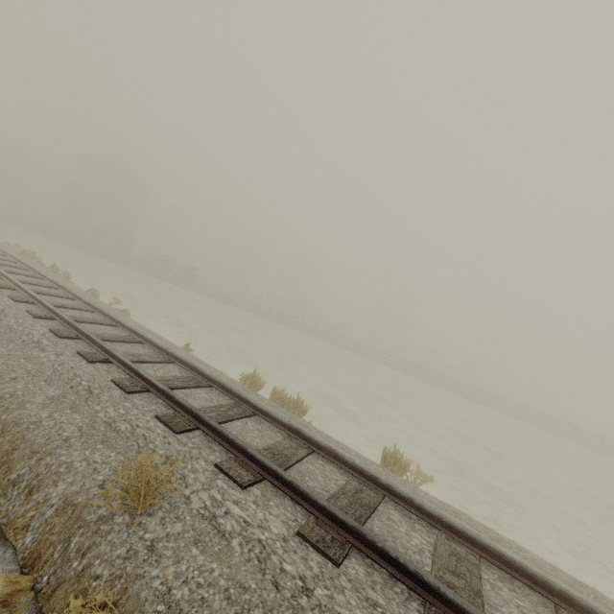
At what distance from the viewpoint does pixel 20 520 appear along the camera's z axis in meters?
3.16

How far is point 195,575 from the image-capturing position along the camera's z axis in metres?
2.81

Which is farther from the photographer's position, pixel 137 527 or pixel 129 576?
pixel 137 527

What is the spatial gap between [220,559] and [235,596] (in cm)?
38

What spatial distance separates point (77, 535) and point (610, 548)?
45.6ft

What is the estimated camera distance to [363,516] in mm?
4180

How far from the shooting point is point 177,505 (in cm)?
352

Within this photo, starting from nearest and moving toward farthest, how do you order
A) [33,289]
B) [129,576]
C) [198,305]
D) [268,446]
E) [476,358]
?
[129,576]
[268,446]
[33,289]
[198,305]
[476,358]

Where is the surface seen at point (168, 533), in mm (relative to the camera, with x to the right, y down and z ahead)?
(-1412, 2311, 3127)

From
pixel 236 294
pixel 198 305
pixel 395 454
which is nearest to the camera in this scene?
pixel 395 454

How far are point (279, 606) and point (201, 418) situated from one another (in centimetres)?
281

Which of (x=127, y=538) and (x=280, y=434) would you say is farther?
(x=280, y=434)

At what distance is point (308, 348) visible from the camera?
28.1m

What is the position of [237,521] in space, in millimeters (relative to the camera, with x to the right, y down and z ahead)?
(-787, 2425, 3473)

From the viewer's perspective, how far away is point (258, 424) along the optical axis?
601 centimetres

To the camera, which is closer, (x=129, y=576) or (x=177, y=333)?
(x=129, y=576)

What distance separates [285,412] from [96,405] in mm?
4050

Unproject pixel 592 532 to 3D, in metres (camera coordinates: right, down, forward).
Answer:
(9.17, 7.26, 9.87)

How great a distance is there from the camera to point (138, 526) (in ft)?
10.2

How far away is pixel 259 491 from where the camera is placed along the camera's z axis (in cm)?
402
